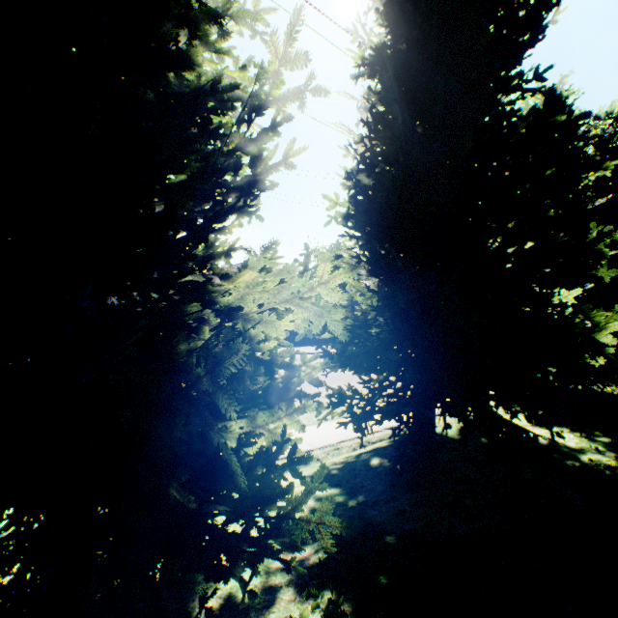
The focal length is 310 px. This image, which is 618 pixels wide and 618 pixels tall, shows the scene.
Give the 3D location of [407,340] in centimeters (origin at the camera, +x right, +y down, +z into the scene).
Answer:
(162, 51, 506)

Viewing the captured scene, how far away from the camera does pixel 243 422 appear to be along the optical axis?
8.65ft

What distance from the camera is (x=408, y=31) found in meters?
5.05

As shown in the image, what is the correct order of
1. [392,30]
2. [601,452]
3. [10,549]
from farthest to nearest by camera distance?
[392,30] > [601,452] > [10,549]

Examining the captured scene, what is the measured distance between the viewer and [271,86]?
2471 millimetres

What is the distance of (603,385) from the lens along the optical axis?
7836 mm

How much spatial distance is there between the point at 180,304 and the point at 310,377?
1.79 metres

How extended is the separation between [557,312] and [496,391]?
8.87ft

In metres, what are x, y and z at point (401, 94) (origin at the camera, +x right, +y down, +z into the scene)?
(1.80, -4.20, 6.05)

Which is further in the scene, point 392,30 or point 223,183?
point 392,30

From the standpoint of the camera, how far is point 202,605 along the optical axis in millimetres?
2588

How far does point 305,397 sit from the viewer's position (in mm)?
3520

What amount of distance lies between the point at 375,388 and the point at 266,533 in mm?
3541

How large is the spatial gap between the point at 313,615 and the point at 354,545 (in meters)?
0.98

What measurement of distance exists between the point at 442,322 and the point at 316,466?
11.9 feet

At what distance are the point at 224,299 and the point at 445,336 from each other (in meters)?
3.63

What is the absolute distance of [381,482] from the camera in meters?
4.91

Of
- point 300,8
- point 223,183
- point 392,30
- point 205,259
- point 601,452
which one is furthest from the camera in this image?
point 392,30

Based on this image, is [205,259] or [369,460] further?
[369,460]

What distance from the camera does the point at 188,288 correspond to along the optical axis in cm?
226

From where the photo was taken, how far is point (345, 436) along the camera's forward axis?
745cm

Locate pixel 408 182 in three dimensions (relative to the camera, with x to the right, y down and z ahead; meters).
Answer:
(1.74, -2.21, 5.37)

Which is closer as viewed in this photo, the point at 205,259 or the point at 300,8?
the point at 300,8
